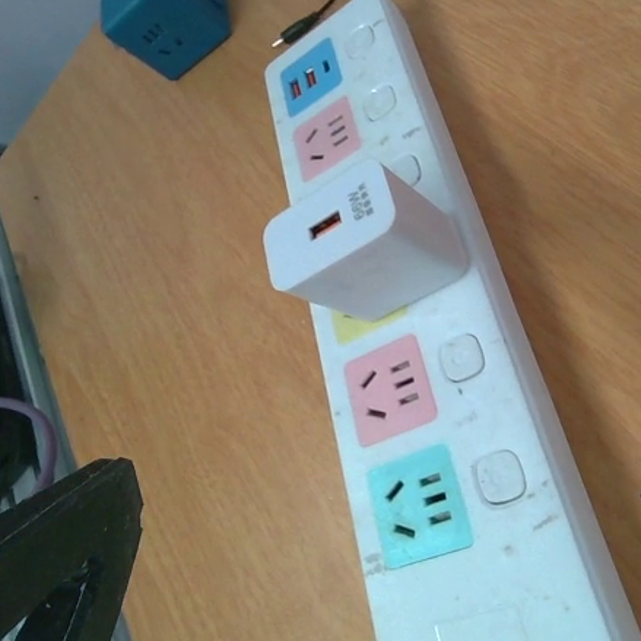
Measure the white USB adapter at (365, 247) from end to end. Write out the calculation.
Actual size ≈ 5.6 cm
Edge pixels: (292, 294), (433, 205)
Size in pixels = √((433 - 292)² + (294 - 205)²) = 167 px
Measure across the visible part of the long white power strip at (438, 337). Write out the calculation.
Actual size ≈ 7.8 cm
Edge pixels: (326, 380), (515, 309)
Size in pixels = √((515 - 326)² + (380 - 309)²) = 202 px
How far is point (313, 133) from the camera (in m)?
0.275
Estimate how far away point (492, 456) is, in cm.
18.4
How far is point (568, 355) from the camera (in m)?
0.211
